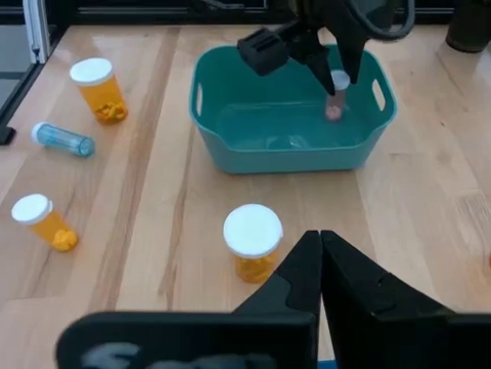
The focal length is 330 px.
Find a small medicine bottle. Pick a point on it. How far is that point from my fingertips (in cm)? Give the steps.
Where the fingertips would meet: pixel (318, 242), depth: about 10.9 cm
Small medicine bottle: pixel (254, 226), depth: about 25.6 cm
Forward = object depth - fingertip depth = 25.6 - 10.9 = 14.7 cm
Right of the fingertips: about -3.5 cm
Down from the fingertips: about 1.2 cm
Total distance = sqrt(forward^2 + right^2 + down^2) = sqrt(14.7^2 + (-3.5)^2 + 1.2^2) = 15.2 cm
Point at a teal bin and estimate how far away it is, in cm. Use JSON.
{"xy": [269, 133], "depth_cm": 40.9}
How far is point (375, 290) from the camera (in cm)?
6.6
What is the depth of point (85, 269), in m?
0.299
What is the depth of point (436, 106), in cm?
45.2
